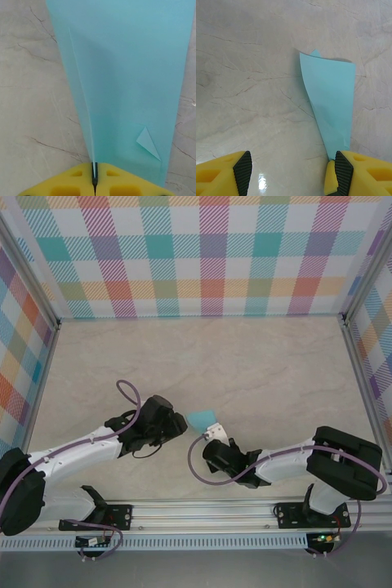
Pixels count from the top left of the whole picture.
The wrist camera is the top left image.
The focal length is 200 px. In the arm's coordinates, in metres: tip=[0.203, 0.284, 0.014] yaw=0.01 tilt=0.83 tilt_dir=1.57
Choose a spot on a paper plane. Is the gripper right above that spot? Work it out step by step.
Paper plane: pixel (125, 78)
Spot straight below the gripper: (95, 174)
Offset right in the image ≈ 0.019 m
Offset up in the image ≈ 0.052 m
Image right, in the arm's axes = (cos(yaw), sin(yaw)) = (cos(0.01), sin(0.01)) = (1.000, 0.010)
Image up, in the arm's axes = (-sin(yaw), cos(yaw)) = (-0.010, 1.000)
Move = offset right * image right + offset up * image up = 0.019 * (1.000, 0.010) + 0.052 * (-0.010, 1.000) = (0.018, 0.052) m
Target = tip + move = (0.203, 0.284) + (0.018, 0.052) = (0.221, 0.336) m
Length of the move = sqrt(0.018^2 + 0.052^2) = 0.055 m
Lined up (within 0.02 m)? 0.055 >= 0.02, so no
